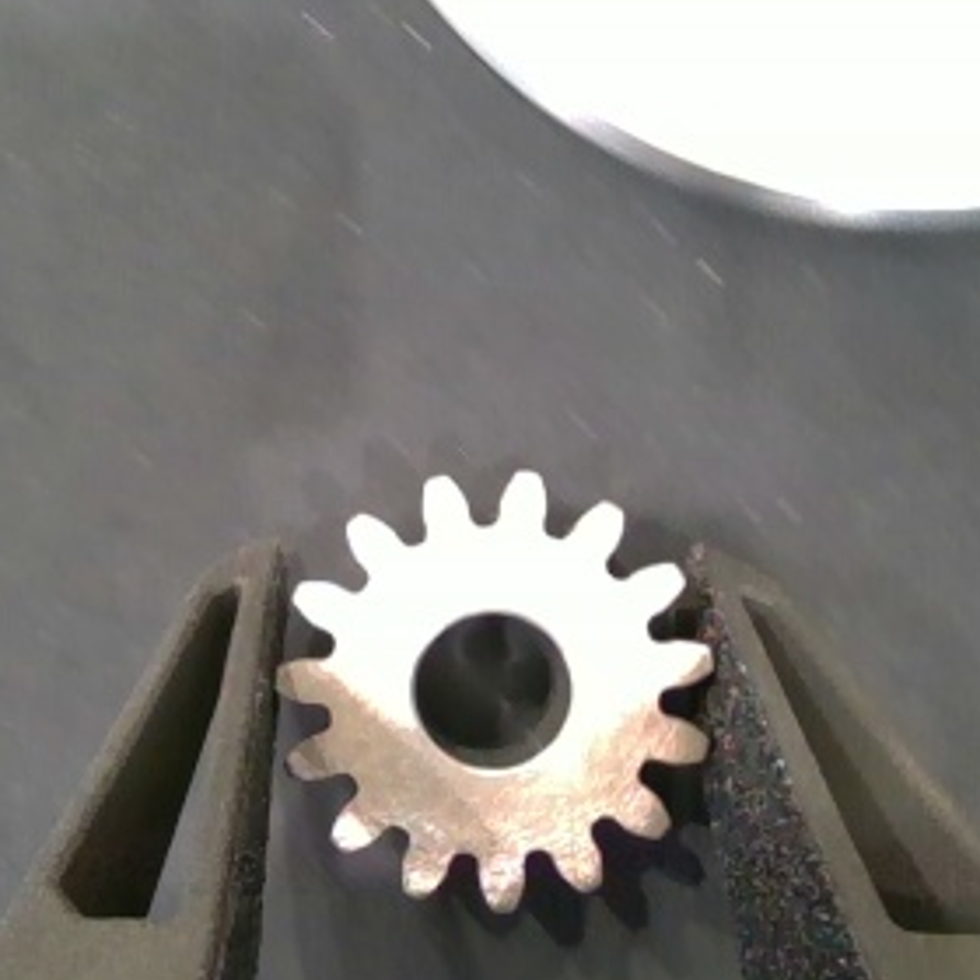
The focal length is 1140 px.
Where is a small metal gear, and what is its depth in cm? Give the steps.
Position in the image: (491, 771)
Edges: (495, 523), (495, 908)
Size in the image = 908 - 523 = 385 px
Real size: about 3.9 cm
Distance from the camera = focal length * real size / size in the image = 1140 * 3.9 / 385 = 11.5 cm
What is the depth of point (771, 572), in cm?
13.4
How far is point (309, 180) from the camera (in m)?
0.135
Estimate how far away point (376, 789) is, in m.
0.113
